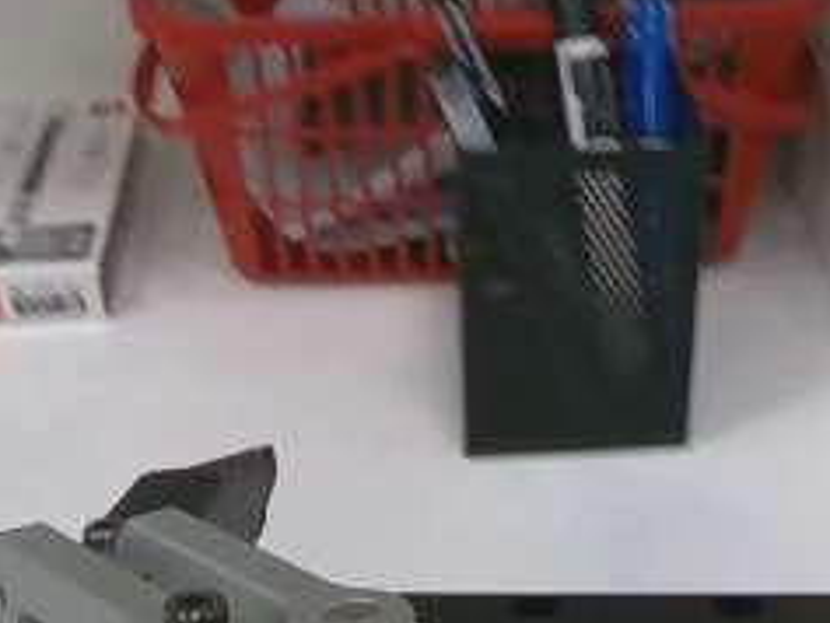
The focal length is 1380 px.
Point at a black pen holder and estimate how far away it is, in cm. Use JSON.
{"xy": [576, 285], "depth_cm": 40.3}
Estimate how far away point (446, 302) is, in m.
0.507
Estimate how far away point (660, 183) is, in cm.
38.8
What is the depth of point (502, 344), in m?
0.411
